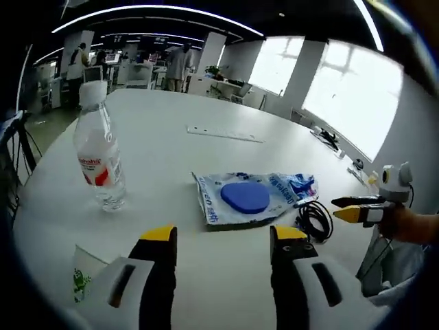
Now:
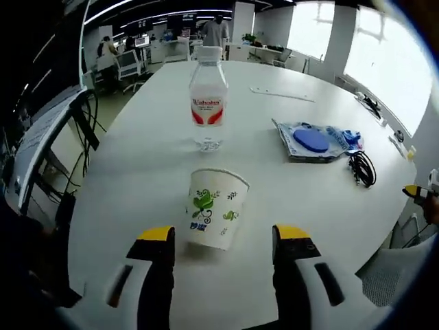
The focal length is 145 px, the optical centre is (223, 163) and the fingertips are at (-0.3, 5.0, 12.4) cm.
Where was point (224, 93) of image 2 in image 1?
[106, 149]
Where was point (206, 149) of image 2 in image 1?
[108, 208]
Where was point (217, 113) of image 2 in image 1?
[102, 173]
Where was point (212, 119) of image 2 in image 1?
[99, 181]
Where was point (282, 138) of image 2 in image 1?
[199, 200]
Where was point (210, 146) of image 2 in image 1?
[111, 205]
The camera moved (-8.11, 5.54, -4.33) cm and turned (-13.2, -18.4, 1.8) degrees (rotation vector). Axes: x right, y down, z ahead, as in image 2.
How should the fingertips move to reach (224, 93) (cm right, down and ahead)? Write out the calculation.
Same point in image 1: (106, 149)
Lens distortion: too large to triangulate
Estimated depth ~ 18.2 cm
Right of the camera ~ 0.1 cm
Down from the camera ~ -9.6 cm
From the fingertips = (right, down, depth) - fingertips = (0.1, -9.6, 18.2) - (-0.3, 5.0, 12.4) = (0.4, -14.6, 5.8) cm
Would the fingertips close on that exact spot? no
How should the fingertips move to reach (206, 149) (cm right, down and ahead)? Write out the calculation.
Same point in image 1: (108, 208)
Lens distortion: too large to triangulate
Estimated depth ~ 25.7 cm
Right of the camera = (x - centre x) * depth / focal length = (206 - 223) * 25.7 / 145 = -3.0 cm
Down from the camera = (y - centre y) * depth / focal length = (149 - 163) * 25.7 / 145 = -2.5 cm
From the fingertips = (right, down, depth) - fingertips = (-3.0, -2.5, 25.7) - (-0.3, 5.0, 12.4) = (-2.7, -7.5, 13.3) cm
Would the fingertips close on that exact spot? no
